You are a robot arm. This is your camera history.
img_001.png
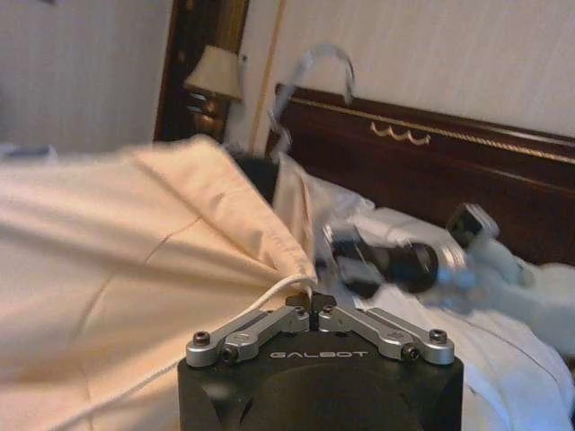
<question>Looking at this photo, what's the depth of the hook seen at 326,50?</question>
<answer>2.22m</answer>
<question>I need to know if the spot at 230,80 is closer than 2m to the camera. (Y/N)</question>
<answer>N</answer>
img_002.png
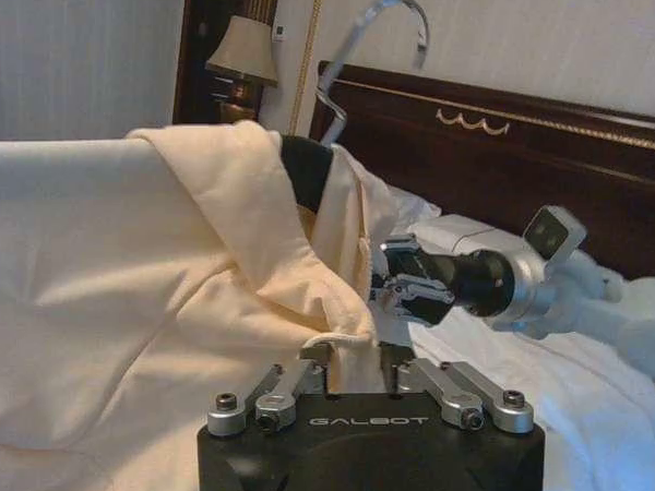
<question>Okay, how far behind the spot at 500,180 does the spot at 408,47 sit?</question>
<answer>0.30m</answer>
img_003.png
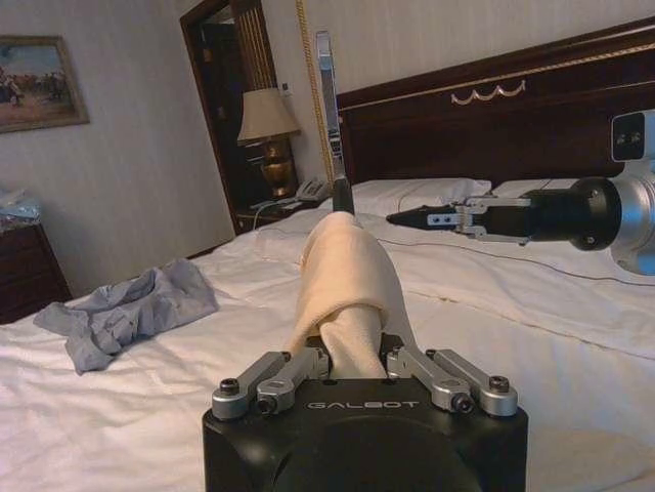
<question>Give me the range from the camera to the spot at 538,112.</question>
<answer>1.67m</answer>
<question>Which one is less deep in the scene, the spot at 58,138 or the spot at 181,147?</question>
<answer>the spot at 58,138</answer>
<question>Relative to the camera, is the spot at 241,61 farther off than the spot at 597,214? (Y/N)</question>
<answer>Y</answer>
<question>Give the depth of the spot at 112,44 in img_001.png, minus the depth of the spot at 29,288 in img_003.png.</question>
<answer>0.62m</answer>
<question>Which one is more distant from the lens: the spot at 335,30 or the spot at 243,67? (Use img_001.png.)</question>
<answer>the spot at 243,67</answer>
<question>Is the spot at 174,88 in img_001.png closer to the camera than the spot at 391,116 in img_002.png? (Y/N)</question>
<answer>N</answer>
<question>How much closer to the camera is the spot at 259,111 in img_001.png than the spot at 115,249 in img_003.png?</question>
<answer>0.69m</answer>
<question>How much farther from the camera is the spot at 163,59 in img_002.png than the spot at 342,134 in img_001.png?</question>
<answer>1.42m</answer>
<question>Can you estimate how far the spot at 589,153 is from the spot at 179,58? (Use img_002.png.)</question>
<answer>3.18m</answer>
